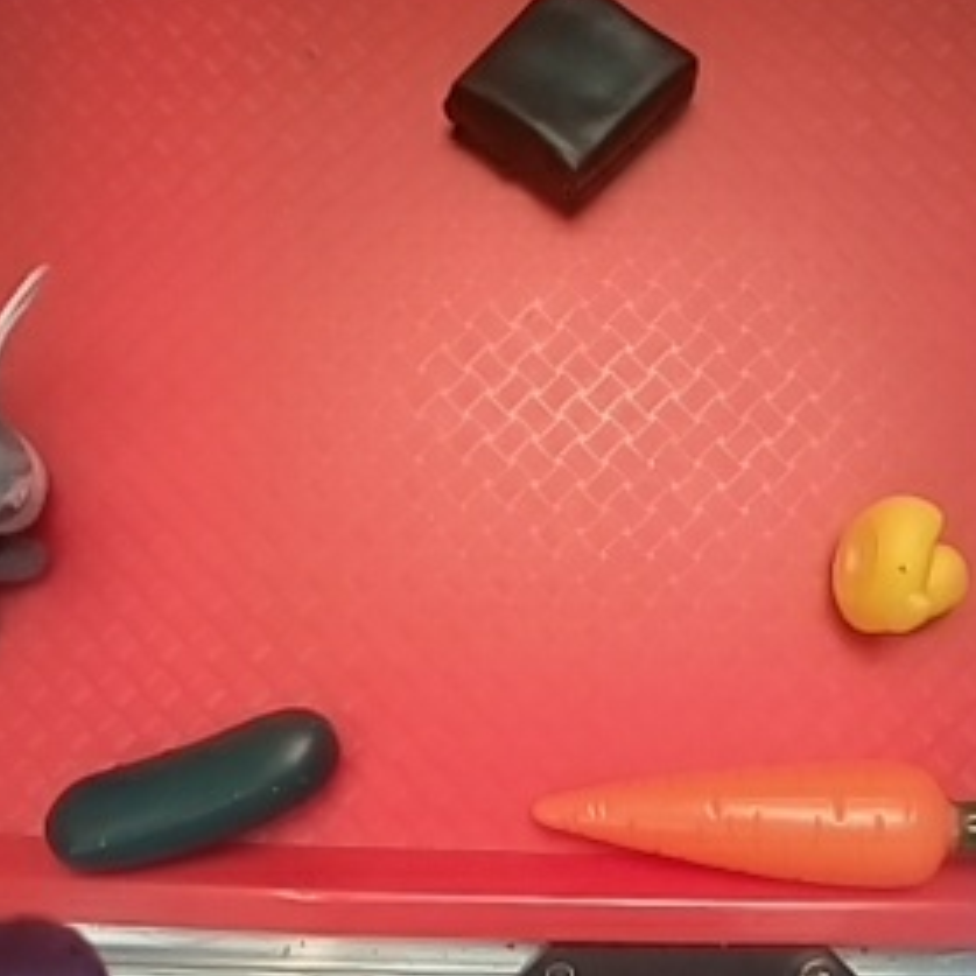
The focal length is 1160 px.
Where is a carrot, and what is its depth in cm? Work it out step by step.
Position in the image: (799, 823)
Opposite edges: (811, 764), (811, 883)
Size in pixels = 883 - 764 = 119 px
Physical size ≈ 2.8 cm
Depth = focal length × physical size / size in pixels = 1160 × 2.8 / 119 = 27.3 cm
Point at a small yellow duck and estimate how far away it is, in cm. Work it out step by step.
Position in the image: (897, 568)
Opposite edges: (863, 512), (921, 627)
Size in pixels = √((921 - 863)² + (627 - 512)²) = 129 px
Physical size ≈ 3.2 cm
Depth = focal length × physical size / size in pixels = 1160 × 3.2 / 129 = 28.8 cm
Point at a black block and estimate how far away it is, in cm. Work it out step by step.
Position in the image: (571, 82)
Opposite edges: (499, 169), (638, 22)
Size in pixels = √((638 - 499)² + (169 - 22)²) = 202 px
Physical size ≈ 5.1 cm
Depth = focal length × physical size / size in pixels = 1160 × 5.1 / 202 = 29.3 cm
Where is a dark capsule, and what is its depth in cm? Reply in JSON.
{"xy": [187, 788], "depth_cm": 27.5}
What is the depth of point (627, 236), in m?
0.302
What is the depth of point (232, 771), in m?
0.275
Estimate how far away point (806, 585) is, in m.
0.294
